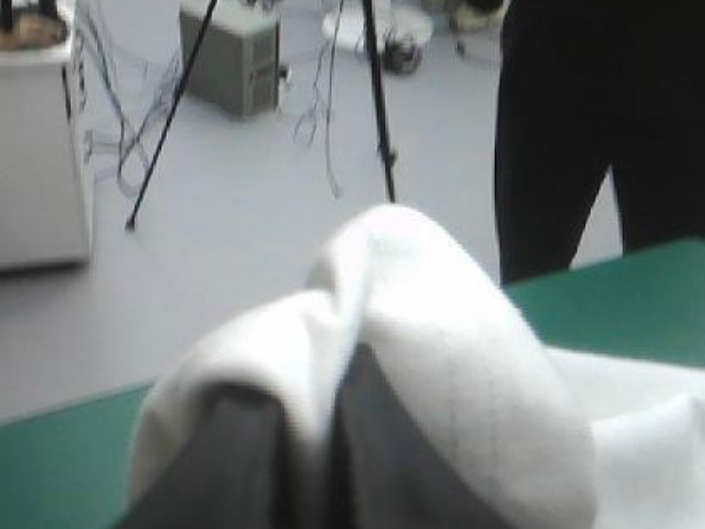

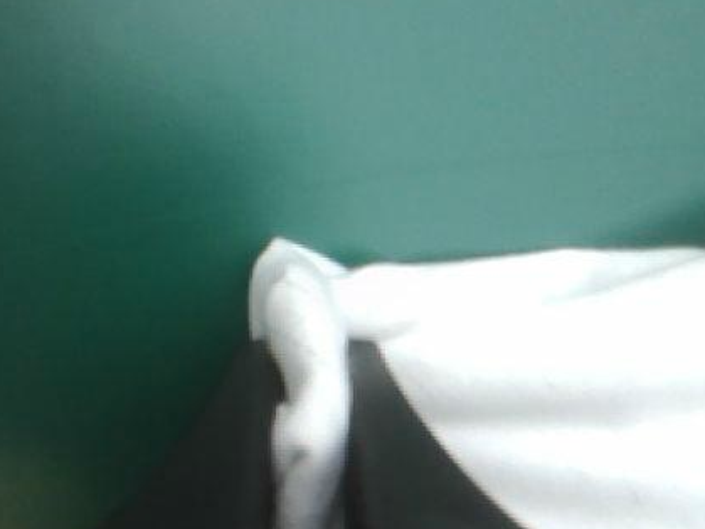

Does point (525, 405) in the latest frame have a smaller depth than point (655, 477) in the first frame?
Yep
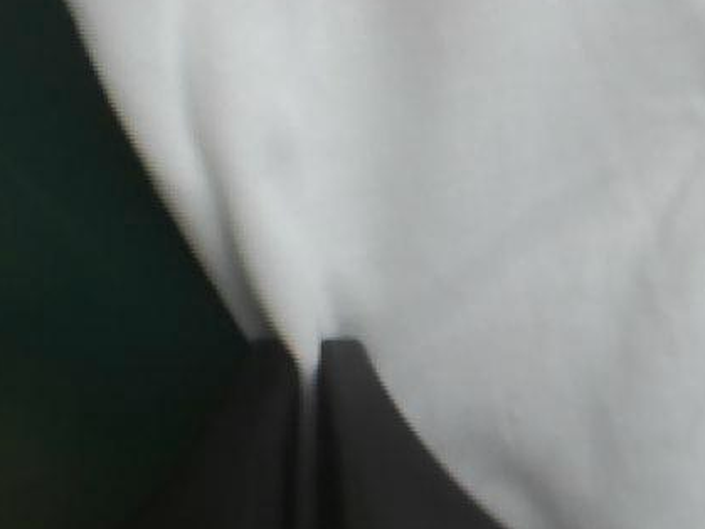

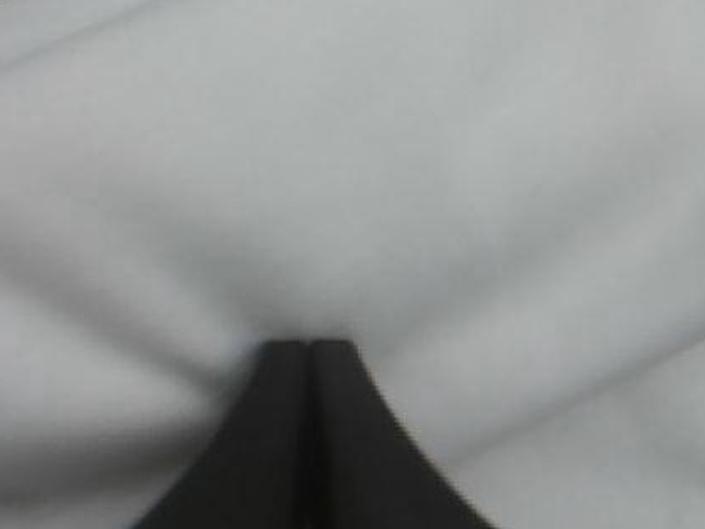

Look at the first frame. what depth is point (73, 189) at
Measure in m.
2.09 m
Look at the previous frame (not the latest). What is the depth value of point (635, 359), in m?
0.13 m
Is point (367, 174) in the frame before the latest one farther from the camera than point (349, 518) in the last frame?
Yep
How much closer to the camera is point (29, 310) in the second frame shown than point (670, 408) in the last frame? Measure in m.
0.03 m
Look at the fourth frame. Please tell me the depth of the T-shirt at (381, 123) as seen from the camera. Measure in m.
0.12 m
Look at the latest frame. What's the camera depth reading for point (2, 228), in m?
0.11 m
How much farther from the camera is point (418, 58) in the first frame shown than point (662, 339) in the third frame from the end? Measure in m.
3.03 m
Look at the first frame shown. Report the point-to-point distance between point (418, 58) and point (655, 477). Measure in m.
3.07 m
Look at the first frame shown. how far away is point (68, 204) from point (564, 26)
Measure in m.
1.39 m
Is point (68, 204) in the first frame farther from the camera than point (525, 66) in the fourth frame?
Yep
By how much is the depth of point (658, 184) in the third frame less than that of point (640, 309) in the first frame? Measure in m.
0.83 m
